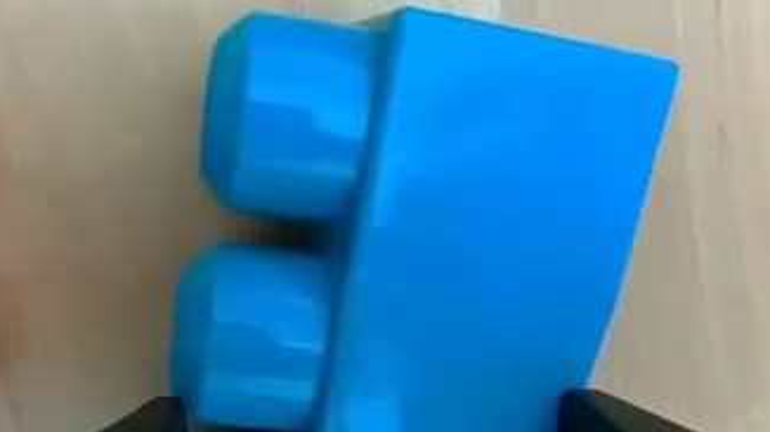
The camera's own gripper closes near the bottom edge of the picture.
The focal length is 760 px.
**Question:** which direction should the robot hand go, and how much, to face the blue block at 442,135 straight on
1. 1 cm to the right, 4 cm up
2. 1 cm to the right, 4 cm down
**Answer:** 1. 1 cm to the right, 4 cm up

